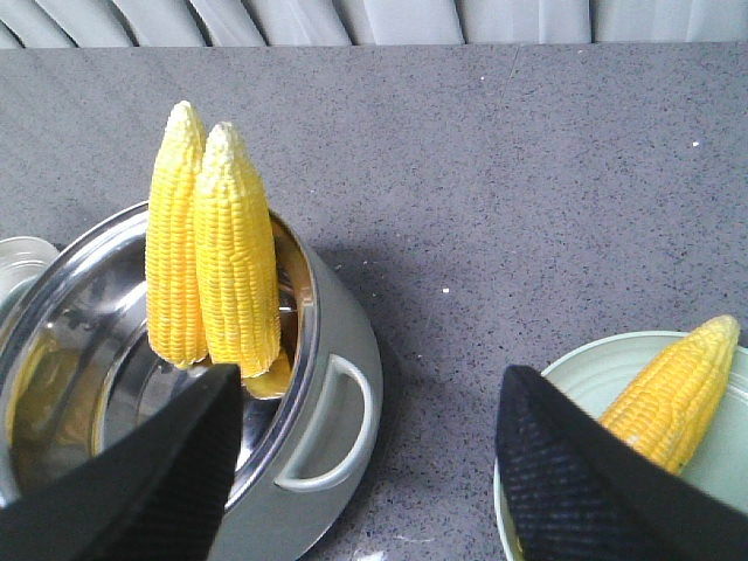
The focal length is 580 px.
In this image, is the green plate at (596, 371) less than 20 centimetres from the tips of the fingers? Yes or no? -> no
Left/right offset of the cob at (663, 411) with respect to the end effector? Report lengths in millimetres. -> right: 160 millimetres
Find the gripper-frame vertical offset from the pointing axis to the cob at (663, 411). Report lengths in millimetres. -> down: 118 millimetres
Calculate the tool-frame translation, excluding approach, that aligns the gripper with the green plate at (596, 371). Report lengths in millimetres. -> right: 146 millimetres and down: 128 millimetres
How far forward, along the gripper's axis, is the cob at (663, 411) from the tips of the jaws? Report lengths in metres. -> about 0.164 metres
